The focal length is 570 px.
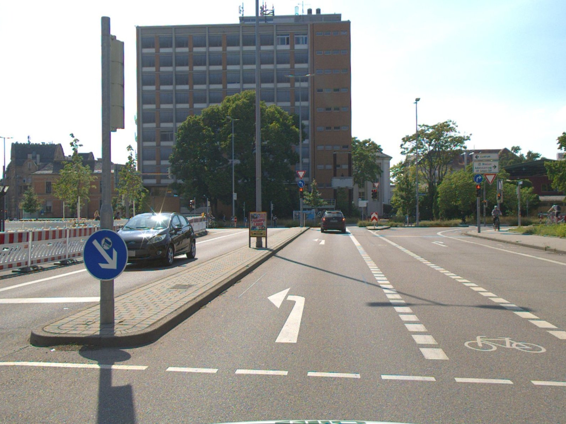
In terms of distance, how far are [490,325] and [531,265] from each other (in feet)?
33.8

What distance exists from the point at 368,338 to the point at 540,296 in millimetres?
5148

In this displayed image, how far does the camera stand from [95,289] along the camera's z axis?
11122 millimetres

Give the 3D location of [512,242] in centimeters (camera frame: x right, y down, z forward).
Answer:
(1153, 145, 2859)

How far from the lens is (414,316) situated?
827 centimetres

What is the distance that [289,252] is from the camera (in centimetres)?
2052

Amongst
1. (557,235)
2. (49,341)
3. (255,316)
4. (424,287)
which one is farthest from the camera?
(557,235)

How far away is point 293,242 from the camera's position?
26.4 metres

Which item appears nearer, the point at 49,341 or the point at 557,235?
the point at 49,341

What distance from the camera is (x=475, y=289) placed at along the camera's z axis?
11263 mm

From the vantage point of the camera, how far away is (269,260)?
17212 mm

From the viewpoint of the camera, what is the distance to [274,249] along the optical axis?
20.1 meters

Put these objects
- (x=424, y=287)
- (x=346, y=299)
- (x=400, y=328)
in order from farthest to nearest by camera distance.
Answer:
1. (x=424, y=287)
2. (x=346, y=299)
3. (x=400, y=328)

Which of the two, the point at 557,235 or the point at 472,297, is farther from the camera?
the point at 557,235

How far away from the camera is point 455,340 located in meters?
6.78

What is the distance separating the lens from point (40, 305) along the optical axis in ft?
30.6

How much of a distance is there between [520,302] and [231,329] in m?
5.29

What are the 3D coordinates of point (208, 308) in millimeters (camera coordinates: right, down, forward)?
(-1138, 1421, 8795)

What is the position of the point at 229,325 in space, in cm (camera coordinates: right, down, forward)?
(-70, 143, 756)

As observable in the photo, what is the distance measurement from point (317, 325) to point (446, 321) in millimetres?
1841

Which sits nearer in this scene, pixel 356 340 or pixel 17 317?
pixel 356 340

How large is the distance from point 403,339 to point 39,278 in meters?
9.95

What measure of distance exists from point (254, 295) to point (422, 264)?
801 cm
